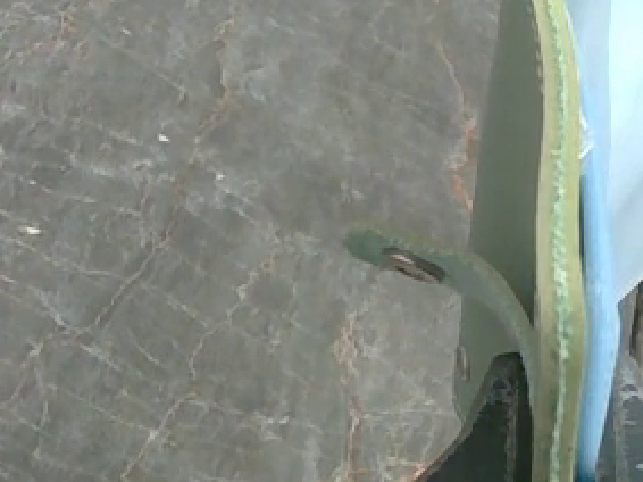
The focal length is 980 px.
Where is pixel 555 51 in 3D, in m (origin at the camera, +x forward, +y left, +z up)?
(0.109, -0.026, 0.022)

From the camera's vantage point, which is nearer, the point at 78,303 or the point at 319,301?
the point at 78,303

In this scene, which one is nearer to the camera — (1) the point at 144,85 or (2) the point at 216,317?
(2) the point at 216,317

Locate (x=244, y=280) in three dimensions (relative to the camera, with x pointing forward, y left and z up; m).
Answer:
(0.362, 0.025, -0.014)

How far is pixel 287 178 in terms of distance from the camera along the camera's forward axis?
1.345ft

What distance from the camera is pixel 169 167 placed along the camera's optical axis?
381 millimetres

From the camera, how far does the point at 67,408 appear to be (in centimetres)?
29.9

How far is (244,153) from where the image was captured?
40.7cm

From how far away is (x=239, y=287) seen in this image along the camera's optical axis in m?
0.360

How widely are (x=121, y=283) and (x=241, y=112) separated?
0.367 ft

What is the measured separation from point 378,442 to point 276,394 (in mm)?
39

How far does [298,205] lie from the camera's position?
403 millimetres

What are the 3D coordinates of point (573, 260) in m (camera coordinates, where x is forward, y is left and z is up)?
(0.102, -0.027, -0.002)

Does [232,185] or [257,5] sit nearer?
[232,185]

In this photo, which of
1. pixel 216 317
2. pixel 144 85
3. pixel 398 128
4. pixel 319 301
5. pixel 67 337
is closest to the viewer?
pixel 67 337

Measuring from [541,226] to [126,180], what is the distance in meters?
0.278

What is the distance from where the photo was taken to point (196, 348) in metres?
0.332

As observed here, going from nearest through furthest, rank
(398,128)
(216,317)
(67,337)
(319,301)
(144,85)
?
(67,337), (216,317), (319,301), (144,85), (398,128)

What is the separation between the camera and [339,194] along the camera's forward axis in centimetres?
41.9

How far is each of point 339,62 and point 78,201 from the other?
0.176 meters

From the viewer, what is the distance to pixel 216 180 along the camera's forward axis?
15.31 inches

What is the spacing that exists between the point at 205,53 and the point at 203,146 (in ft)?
0.190

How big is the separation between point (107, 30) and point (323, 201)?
10.5 cm
